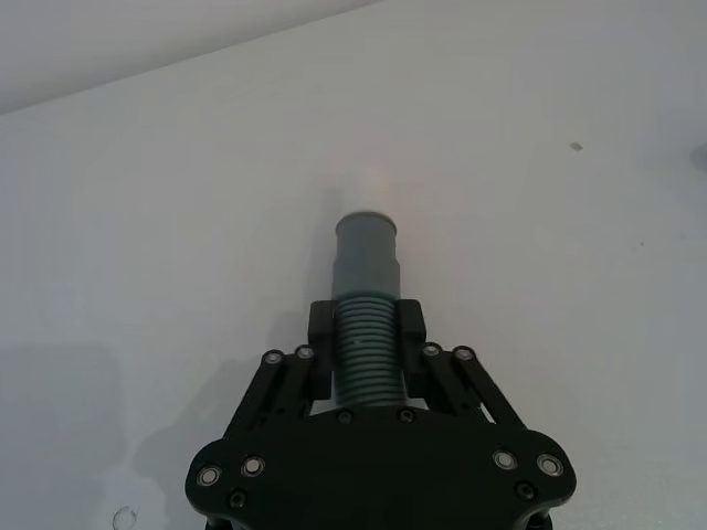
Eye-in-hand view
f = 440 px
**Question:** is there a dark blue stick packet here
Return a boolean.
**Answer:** false

